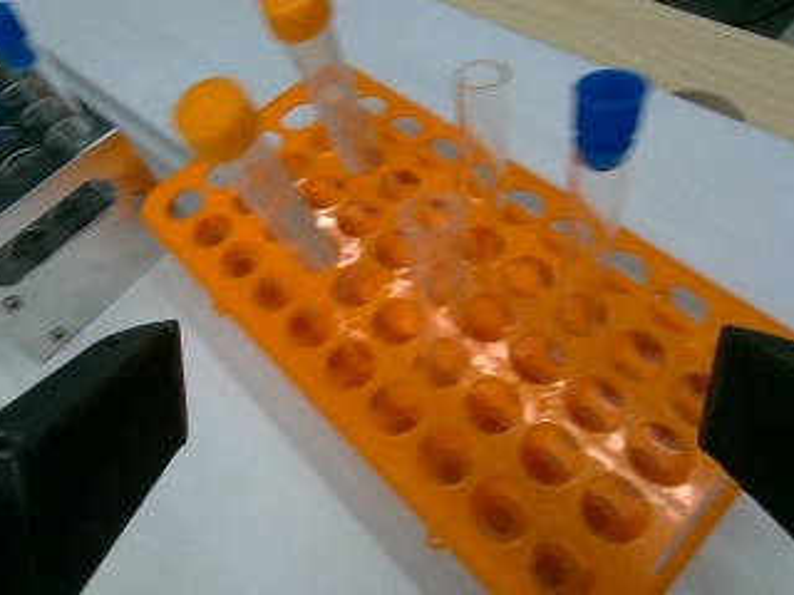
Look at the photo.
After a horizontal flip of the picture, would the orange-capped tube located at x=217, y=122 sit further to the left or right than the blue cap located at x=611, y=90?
right
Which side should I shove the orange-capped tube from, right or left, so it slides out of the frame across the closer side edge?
right
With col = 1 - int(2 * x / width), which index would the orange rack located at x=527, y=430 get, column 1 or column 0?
column 0
